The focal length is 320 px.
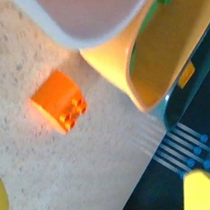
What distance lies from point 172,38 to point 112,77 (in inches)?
5.10

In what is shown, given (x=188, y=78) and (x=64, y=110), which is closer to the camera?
(x=64, y=110)

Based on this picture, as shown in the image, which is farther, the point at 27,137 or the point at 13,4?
the point at 27,137

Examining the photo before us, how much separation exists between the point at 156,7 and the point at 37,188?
0.229 metres

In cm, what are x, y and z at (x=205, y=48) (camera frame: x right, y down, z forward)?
(16.2, -9.1, 49.9)

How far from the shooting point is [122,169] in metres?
0.618

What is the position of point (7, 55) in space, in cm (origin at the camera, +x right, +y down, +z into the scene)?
(-6.1, -3.1, 21.3)

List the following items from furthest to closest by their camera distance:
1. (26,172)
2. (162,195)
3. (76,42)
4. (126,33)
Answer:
(162,195) > (26,172) > (126,33) > (76,42)

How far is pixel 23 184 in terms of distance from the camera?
0.322 meters

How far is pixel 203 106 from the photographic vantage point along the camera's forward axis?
0.871 metres

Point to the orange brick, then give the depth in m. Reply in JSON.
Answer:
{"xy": [59, 100], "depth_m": 0.265}

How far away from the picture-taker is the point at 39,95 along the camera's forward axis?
10.26 inches

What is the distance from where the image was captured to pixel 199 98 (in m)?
0.880

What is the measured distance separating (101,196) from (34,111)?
1.149ft

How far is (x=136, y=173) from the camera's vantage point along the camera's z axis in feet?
2.467

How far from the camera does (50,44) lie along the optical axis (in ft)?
0.797

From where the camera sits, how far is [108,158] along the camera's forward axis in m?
0.509

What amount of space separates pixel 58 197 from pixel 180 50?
9.07 inches
